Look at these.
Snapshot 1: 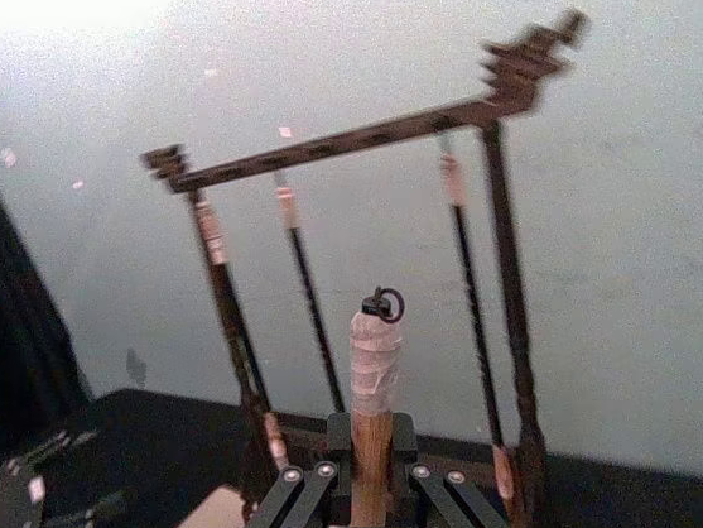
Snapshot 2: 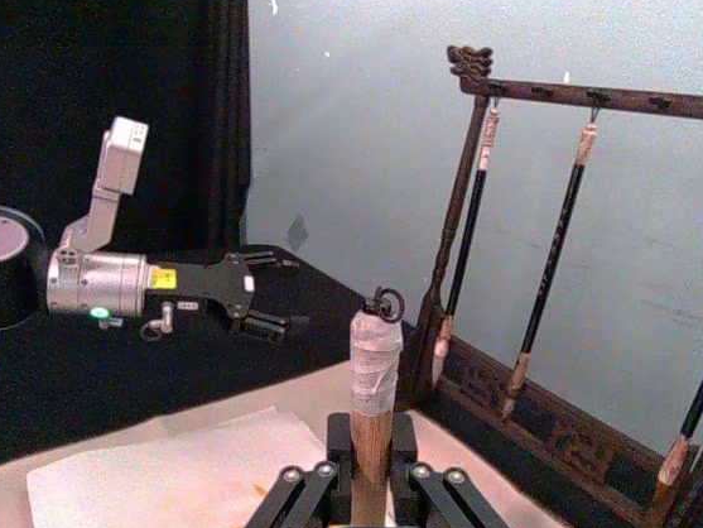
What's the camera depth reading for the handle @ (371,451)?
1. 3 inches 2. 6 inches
2. 6 inches
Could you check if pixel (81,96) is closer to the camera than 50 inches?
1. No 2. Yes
2. Yes
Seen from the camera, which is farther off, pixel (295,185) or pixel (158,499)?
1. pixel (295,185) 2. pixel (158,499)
1. pixel (295,185)
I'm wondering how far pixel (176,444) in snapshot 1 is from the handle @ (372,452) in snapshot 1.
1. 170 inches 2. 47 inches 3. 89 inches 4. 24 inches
4. 24 inches
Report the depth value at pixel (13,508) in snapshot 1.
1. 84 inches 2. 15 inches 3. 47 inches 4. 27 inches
2. 15 inches
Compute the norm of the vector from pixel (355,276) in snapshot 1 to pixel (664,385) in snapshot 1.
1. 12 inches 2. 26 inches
1. 12 inches
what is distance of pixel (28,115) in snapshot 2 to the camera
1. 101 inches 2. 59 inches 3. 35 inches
3. 35 inches
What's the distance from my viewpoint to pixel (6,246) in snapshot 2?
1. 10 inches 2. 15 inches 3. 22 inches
2. 15 inches
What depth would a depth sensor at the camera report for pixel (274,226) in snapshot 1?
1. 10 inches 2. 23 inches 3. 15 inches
2. 23 inches
